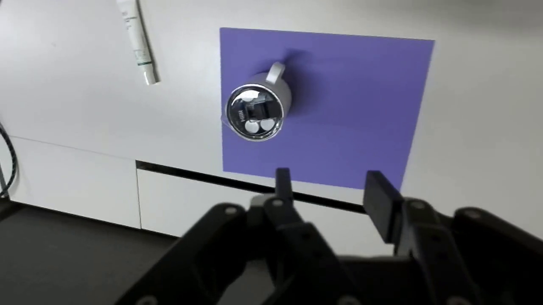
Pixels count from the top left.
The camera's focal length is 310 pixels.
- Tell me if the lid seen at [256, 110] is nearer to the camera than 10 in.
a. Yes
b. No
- b
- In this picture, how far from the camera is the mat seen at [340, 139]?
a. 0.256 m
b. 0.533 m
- b
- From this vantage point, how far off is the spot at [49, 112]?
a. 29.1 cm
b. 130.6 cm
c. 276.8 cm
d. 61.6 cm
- d
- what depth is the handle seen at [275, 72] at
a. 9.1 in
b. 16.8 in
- b
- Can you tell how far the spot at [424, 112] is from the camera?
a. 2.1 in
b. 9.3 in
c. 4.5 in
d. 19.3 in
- d
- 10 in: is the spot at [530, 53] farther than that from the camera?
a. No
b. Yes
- b
